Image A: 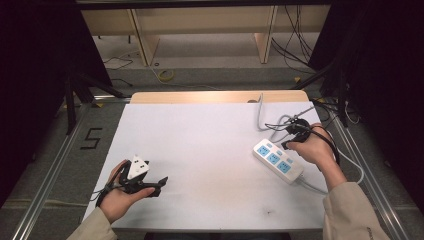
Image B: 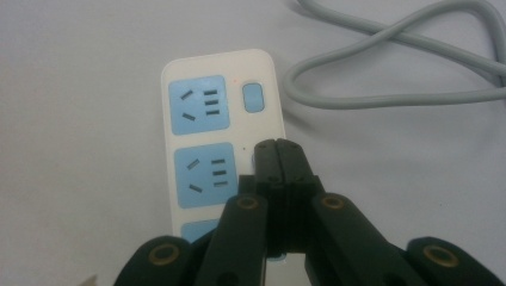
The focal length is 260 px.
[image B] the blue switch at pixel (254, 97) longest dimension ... 1.8 cm
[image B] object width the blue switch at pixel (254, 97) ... 1.2 cm
